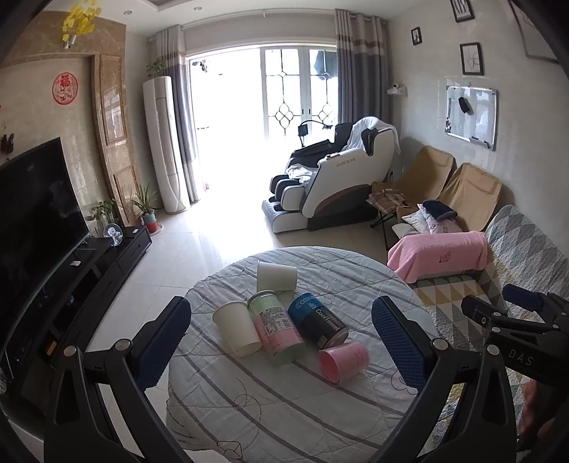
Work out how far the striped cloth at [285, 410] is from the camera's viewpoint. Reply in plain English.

The estimated depth of the striped cloth at [285, 410] from the camera is 0.26 m.

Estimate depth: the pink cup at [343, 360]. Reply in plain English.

The depth of the pink cup at [343, 360] is 0.28 m.

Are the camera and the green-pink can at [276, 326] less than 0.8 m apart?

yes

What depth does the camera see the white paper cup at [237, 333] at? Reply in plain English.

The distance between the camera and the white paper cup at [237, 333] comes out to 0.34 m.

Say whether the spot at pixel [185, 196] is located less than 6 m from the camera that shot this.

yes

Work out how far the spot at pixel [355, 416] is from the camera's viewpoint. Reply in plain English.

The spot at pixel [355, 416] appears at a camera distance of 0.24 m.

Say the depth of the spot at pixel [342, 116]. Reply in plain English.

The depth of the spot at pixel [342, 116] is 2.28 m.

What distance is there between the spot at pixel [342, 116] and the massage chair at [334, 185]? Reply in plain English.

The spot at pixel [342, 116] and the massage chair at [334, 185] are 1.13 m apart.

